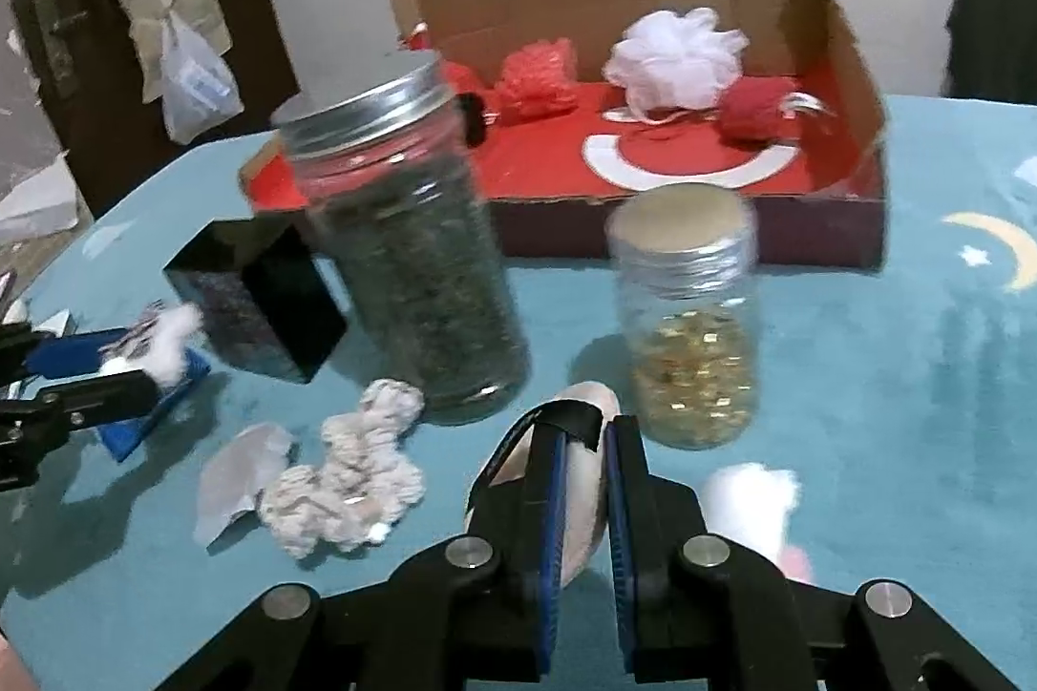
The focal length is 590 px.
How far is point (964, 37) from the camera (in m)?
0.969
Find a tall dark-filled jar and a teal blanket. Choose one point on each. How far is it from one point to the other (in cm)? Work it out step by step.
Tall dark-filled jar: at (375, 148), depth ≈ 15.2 cm
Teal blanket: at (1027, 424), depth ≈ 16.1 cm
Offset in the image plane ≈ 23.2 cm
Depth offset = 16.1 - 15.2 = 0.9 cm
Total distance = √(offset in the image plane² + depth offset²) = √(23.2² + 0.9²) = 23.2 cm
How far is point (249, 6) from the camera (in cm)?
138.7
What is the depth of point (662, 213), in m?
0.165
